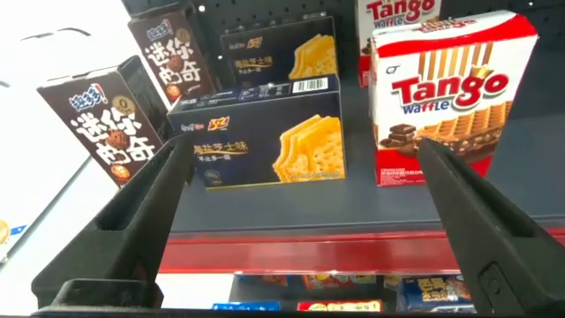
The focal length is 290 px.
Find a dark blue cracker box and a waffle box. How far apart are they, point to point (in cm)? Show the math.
Dark blue cracker box: at (283, 52), depth: about 41.5 cm
Waffle box: at (266, 128), depth: about 27.2 cm
Offset across the image: about 12.5 cm
Depth offset = 41.5 - 27.2 = 14.3 cm
Total distance = sqrt(offset across the image^2 + depth offset^2) = sqrt(12.5^2 + 14.3^2) = 19.0 cm
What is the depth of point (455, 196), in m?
0.095
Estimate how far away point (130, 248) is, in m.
0.074
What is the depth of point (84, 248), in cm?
7.0
